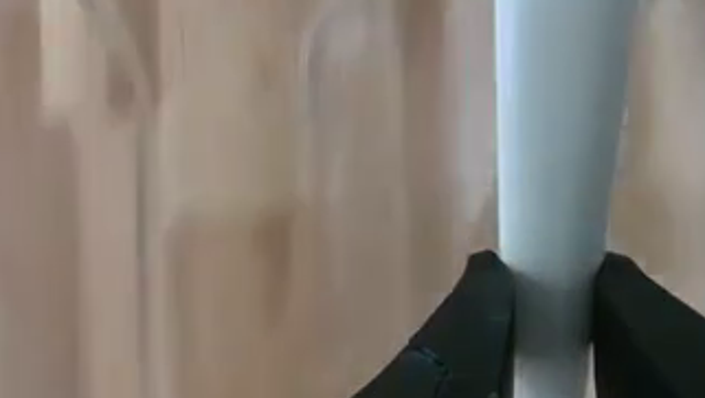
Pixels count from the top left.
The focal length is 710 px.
Operator: Estimate the distance between the camera and the white-handled utensil near (569,53). Reply in plain English.
Robot: Its depth is about 7.9 cm.
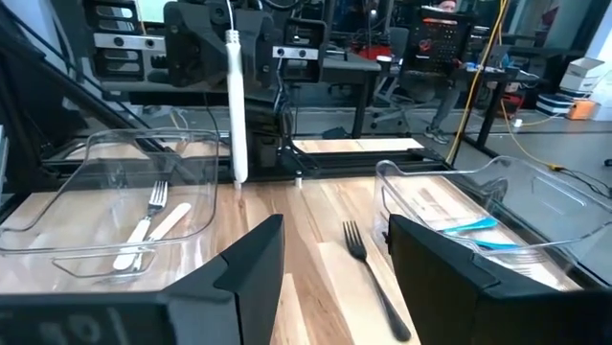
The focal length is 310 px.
Operator: Estimate the distance between the camera and pixel (384,67). Reply in plain English.
Robot: Its depth is about 223.0 cm.
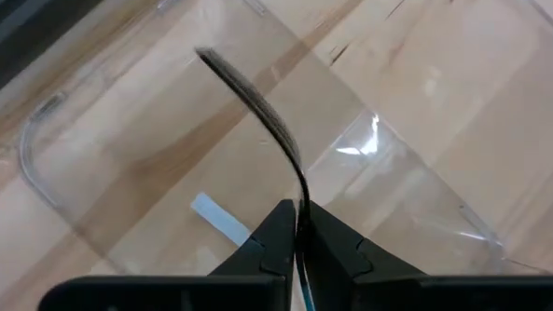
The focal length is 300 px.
Operator: Estimate the distance between the camera and the teal-handled fork near (264,113). Reply in plain English.
Robot: Its depth is about 14.9 cm.
